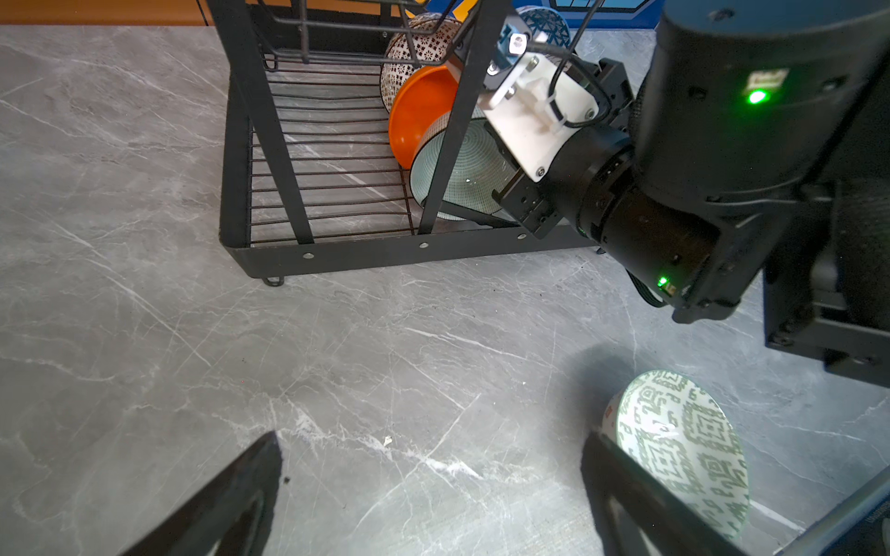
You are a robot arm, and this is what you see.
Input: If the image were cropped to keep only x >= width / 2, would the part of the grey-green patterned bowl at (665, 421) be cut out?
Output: no
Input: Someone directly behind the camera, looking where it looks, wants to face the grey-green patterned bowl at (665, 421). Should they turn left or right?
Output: right
